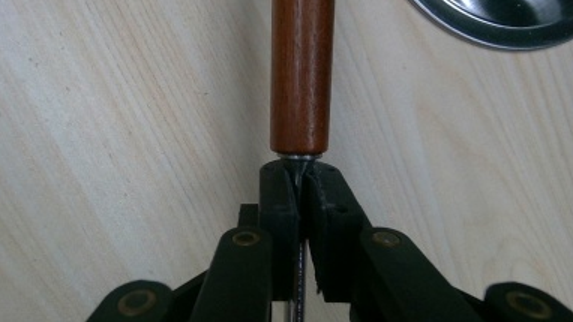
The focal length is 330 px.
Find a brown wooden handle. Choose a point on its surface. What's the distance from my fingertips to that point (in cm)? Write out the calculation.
Where the fingertips would meet: pixel (293, 186), depth ≈ 11.2 cm
Brown wooden handle: pixel (302, 5), depth ≈ 7.9 cm
Ahead = object depth − fingertip depth = 7.9 − 11.2 = -3.3 cm
Right of the fingertips ≈ -0.1 cm
Down from the fingertips ≈ -4.6 cm
Distance = √(ahead² + right² + down²) = √((-3.3)² + (-0.1)² + (-4.6)²) = 5.7 cm
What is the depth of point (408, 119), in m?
0.135
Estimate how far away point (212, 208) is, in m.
0.125
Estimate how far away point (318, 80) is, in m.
0.083
